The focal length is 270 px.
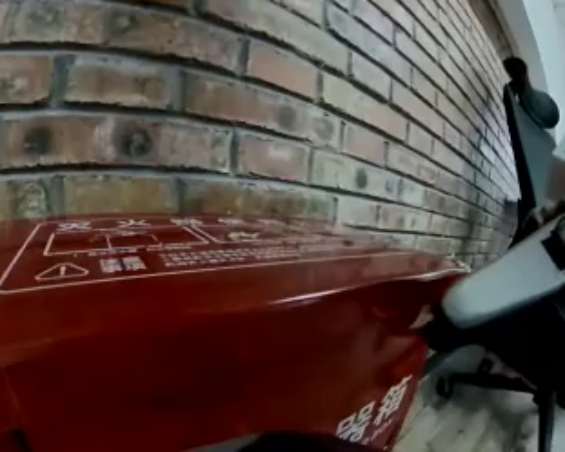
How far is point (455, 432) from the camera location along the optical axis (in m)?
0.57

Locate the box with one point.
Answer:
(140, 298)

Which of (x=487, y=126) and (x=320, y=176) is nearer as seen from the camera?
(x=320, y=176)

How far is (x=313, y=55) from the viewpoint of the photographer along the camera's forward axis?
0.38 metres

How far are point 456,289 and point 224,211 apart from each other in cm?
26.0

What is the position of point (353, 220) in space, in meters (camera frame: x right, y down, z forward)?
(0.123, -0.012, 0.478)

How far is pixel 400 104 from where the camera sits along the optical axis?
523mm

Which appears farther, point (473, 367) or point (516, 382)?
point (473, 367)

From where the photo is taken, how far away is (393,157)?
0.53m

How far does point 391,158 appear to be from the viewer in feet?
1.71

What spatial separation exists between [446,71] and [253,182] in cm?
63.1

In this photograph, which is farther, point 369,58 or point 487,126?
point 487,126

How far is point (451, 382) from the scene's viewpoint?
0.73 meters

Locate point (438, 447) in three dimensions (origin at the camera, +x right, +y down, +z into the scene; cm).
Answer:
(44.2, 56.9, 52.1)

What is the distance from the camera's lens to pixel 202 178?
0.31 meters

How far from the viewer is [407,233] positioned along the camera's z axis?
1.985 ft

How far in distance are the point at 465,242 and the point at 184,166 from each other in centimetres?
95.6

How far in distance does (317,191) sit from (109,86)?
0.29 meters
